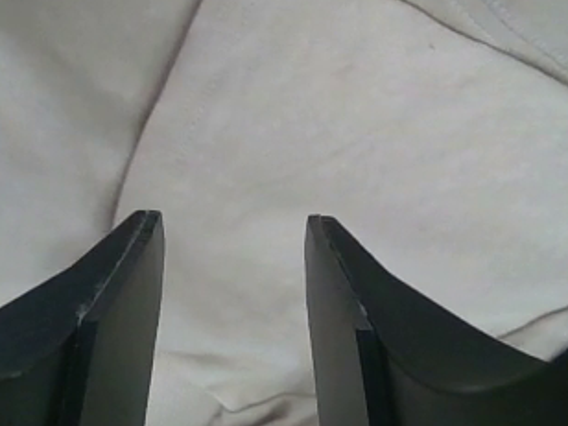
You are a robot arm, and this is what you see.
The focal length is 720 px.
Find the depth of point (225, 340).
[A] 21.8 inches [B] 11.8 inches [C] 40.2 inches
B
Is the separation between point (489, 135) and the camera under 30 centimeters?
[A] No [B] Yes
B
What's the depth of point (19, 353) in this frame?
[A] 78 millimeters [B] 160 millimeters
A
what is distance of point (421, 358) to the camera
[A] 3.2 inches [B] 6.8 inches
A
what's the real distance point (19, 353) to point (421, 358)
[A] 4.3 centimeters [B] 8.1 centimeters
A
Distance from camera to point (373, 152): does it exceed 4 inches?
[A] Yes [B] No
A
